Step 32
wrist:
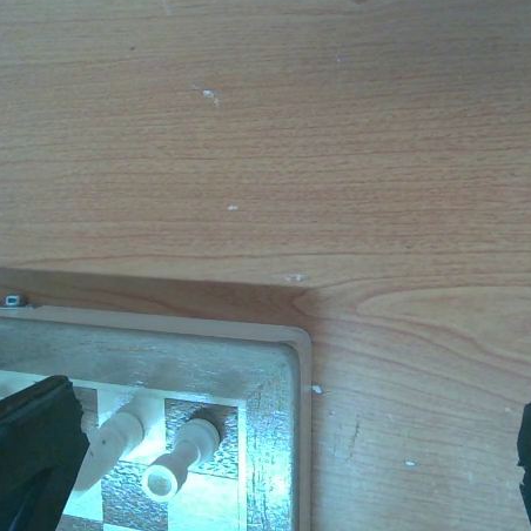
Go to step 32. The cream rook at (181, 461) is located three inches from the end effector's fingertips.
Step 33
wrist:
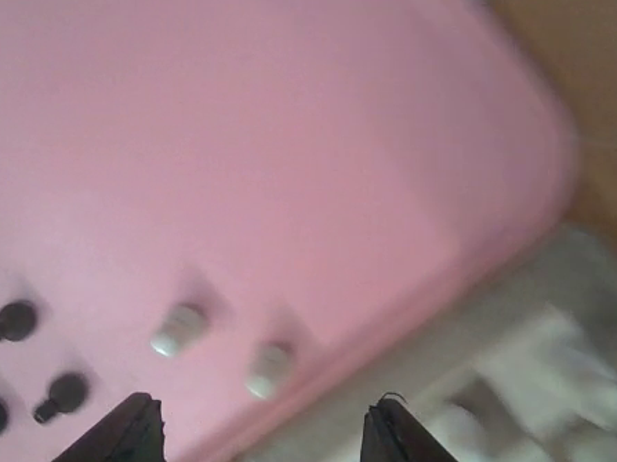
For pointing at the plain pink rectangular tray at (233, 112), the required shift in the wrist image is up.
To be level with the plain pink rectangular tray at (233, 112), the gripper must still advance five inches.
